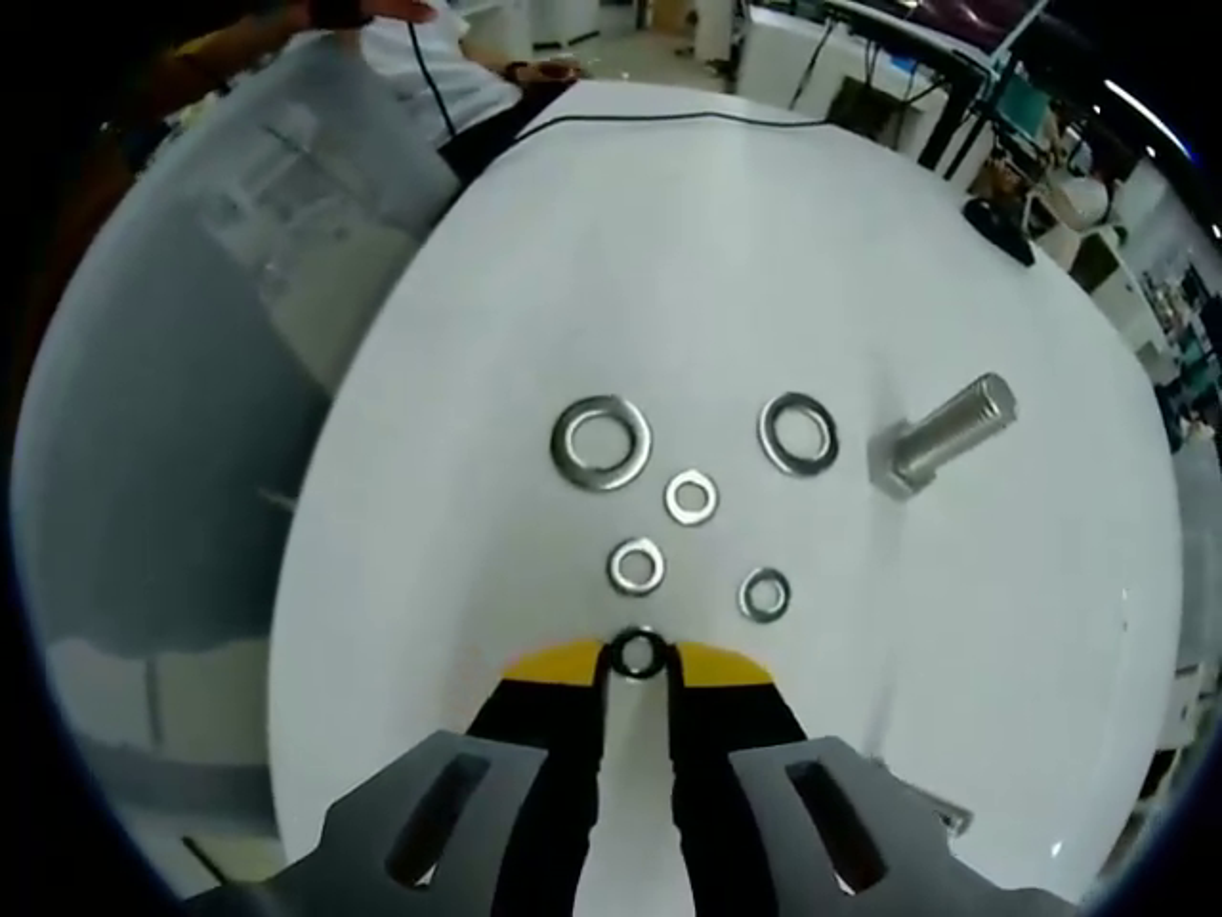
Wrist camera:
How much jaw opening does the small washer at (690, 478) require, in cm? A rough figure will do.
2 cm
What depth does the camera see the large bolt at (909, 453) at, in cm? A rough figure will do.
12 cm
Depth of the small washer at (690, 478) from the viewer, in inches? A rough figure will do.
6 in
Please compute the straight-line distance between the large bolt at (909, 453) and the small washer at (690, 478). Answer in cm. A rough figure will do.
9 cm
